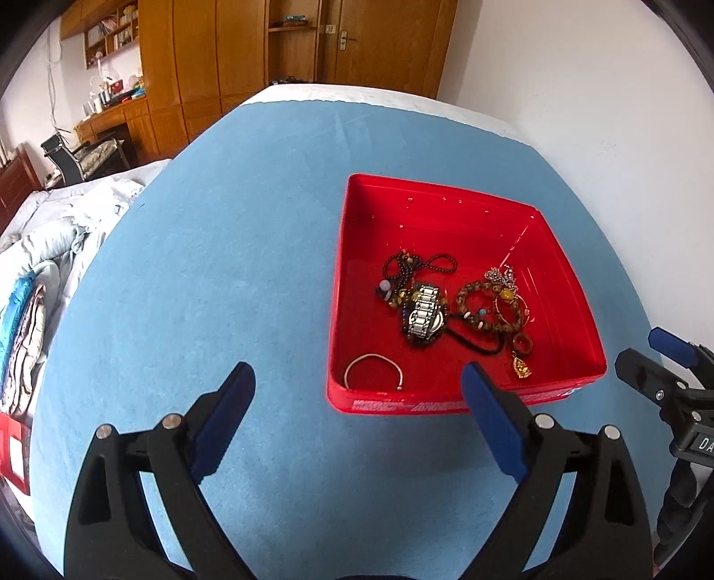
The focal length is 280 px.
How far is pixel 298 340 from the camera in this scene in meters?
0.235

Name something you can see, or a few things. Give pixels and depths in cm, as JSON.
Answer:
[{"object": "blue cloth", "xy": [214, 267], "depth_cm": 27.2}, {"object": "red tray", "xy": [575, 312], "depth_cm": 21.9}, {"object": "jewelry", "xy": [427, 311], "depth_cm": 24.3}]

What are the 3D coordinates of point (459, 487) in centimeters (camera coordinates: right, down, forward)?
(8.3, 15.6, 16.9)

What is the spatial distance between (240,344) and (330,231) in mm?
167

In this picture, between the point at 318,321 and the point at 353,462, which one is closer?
the point at 353,462

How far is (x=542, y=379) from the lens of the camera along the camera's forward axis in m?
0.230

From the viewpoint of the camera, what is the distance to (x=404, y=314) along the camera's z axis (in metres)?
0.254

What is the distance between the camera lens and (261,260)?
0.930 ft

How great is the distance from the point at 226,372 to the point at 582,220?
71.6 cm

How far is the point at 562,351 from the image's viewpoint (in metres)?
0.238

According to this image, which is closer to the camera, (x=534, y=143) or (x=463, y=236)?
(x=463, y=236)

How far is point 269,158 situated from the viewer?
41.8 centimetres

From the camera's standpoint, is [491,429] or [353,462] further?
[353,462]

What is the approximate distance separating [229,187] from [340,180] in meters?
0.170

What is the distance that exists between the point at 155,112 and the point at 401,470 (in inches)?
104.91

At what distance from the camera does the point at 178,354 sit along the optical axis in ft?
0.690

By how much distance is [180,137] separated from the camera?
168.0cm

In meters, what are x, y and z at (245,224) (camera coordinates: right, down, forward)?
(-0.138, -0.085, 0.314)
